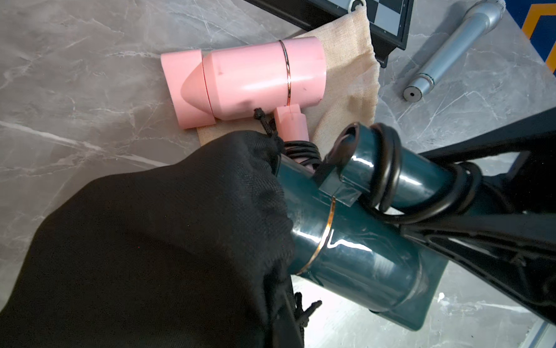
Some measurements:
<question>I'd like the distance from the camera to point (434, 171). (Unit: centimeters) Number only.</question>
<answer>12.0</answer>
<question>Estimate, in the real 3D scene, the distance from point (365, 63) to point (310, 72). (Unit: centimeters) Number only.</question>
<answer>10.7</answer>
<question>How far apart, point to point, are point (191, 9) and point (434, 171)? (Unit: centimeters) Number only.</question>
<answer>31.7</answer>
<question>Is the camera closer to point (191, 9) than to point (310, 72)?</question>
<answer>no</answer>
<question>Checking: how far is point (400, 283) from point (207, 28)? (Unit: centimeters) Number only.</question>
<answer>32.1</answer>
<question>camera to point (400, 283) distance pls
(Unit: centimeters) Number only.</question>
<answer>13.0</answer>
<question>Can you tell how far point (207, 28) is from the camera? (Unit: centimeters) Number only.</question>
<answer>26.9</answer>
